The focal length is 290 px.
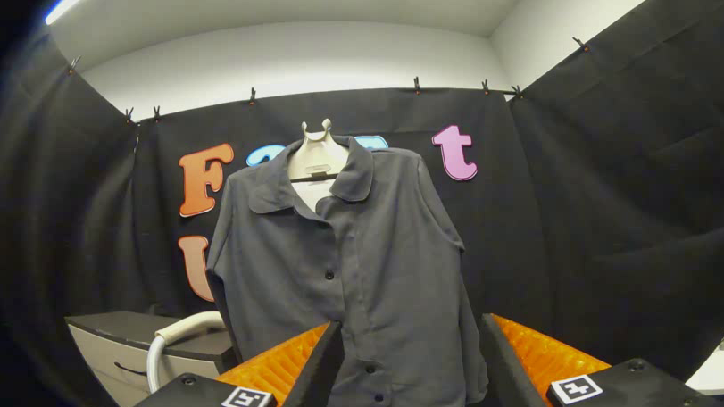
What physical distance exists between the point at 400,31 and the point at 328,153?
2.06 meters

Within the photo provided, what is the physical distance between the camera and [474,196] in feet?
4.10

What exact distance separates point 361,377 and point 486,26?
9.759 feet

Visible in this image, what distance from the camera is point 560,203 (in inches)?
43.36

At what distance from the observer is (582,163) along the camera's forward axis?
99.3 cm

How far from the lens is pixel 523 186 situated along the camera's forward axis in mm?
1217

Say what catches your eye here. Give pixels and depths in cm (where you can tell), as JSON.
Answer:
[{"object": "dark grey button-up shirt", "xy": [364, 271], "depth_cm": 50.3}, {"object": "grey-topped cabinet", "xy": [131, 356]}, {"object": "white mannequin torso", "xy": [317, 148], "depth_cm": 61.8}]

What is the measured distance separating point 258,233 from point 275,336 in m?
0.22

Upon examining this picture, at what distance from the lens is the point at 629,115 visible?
0.71 meters

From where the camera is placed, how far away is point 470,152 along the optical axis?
1.31m

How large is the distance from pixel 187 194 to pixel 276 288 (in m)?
1.01

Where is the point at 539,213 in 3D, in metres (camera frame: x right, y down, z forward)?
(0.832, 0.057, 1.198)

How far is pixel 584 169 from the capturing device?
3.221 feet

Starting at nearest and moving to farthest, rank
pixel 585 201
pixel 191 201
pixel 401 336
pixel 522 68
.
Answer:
pixel 401 336 < pixel 585 201 < pixel 191 201 < pixel 522 68

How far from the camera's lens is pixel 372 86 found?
4.762ft

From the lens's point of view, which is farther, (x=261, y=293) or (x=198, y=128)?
(x=198, y=128)

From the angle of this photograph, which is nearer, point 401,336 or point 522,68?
point 401,336

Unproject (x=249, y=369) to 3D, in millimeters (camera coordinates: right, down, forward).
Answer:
(-49, 76, 95)
